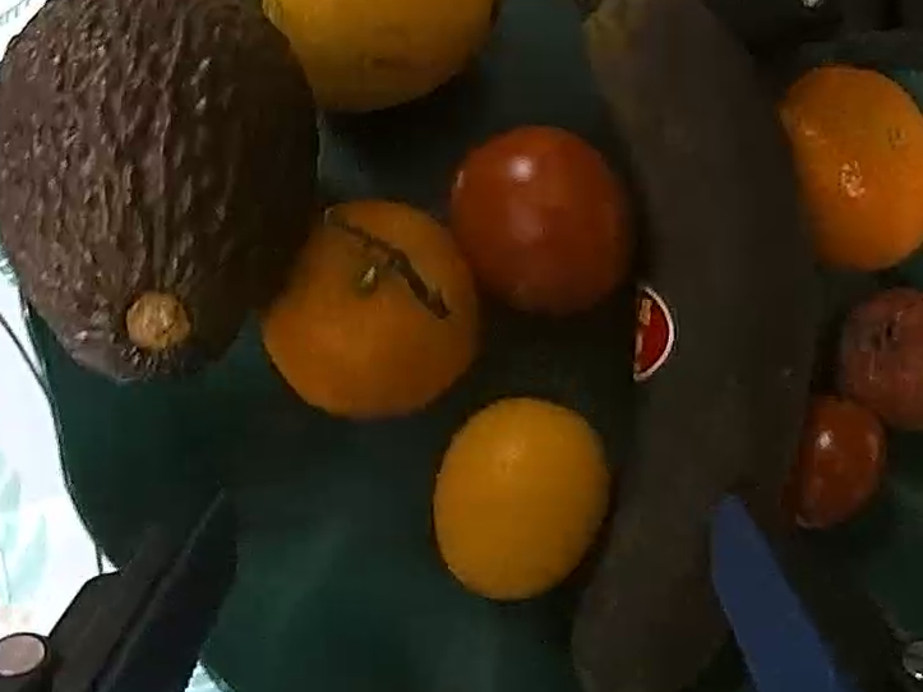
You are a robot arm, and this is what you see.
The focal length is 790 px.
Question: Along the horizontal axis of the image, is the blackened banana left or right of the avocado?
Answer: right

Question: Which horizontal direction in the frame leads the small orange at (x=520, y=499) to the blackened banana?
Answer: right

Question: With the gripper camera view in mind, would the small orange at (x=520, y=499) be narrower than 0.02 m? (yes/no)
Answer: no

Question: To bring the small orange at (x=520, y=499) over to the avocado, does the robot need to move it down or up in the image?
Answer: up

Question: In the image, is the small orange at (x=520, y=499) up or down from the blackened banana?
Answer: down

